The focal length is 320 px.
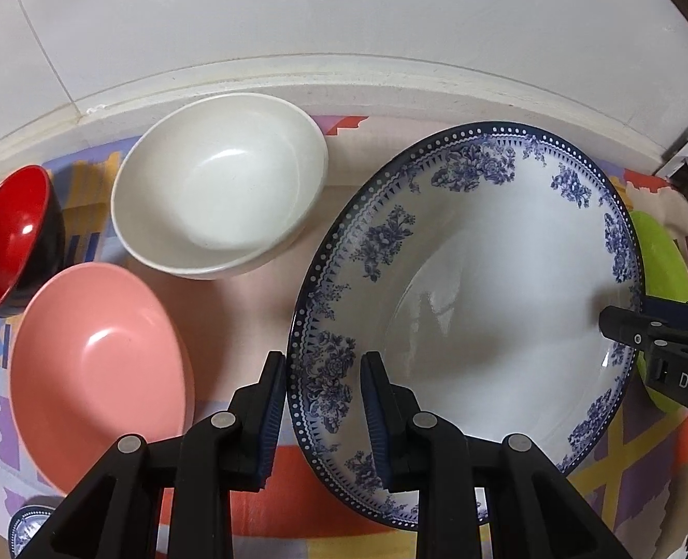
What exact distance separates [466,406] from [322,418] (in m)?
0.058

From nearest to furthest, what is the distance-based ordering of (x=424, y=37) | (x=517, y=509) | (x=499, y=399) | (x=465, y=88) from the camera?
(x=517, y=509)
(x=499, y=399)
(x=424, y=37)
(x=465, y=88)

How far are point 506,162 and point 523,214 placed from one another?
0.024 m

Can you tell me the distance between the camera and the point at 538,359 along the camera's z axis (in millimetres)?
119

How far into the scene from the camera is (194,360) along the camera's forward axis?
0.509ft

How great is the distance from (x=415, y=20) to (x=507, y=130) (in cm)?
11.6

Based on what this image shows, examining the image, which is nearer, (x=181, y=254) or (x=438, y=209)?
(x=438, y=209)

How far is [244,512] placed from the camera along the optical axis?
0.420ft

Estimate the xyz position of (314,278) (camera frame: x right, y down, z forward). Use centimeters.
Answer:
(-1.0, 0.0, 10.9)

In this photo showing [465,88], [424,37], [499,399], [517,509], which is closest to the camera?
[517,509]

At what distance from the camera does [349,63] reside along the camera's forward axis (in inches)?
7.16

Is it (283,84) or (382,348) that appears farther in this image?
(283,84)

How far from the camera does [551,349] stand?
12.0 cm

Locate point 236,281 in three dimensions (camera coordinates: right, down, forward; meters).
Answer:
(-0.060, 0.001, 0.172)

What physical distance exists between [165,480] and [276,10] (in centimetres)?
22.9

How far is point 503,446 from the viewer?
2.60 inches

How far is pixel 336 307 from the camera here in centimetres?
11.3

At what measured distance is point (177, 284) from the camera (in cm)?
16.9

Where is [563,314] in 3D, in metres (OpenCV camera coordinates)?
(0.102, 0.016, 0.121)

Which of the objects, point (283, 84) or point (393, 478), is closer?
point (393, 478)

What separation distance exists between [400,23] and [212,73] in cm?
13.2

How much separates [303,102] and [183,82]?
0.297ft

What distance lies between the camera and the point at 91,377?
0.132 meters
